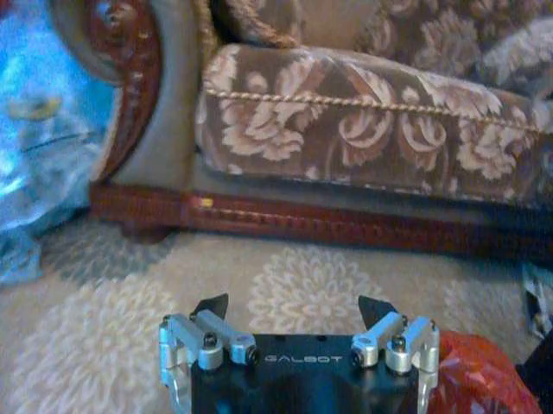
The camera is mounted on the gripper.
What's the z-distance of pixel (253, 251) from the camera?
I'd estimate 0.917m.

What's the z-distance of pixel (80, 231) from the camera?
I'd estimate 0.846m.

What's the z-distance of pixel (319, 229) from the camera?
I'd estimate 0.877m.

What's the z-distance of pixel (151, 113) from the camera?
I'd estimate 0.686m.

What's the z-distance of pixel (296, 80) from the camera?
I'd estimate 0.655m.

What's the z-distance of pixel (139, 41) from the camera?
I'd estimate 0.618m.

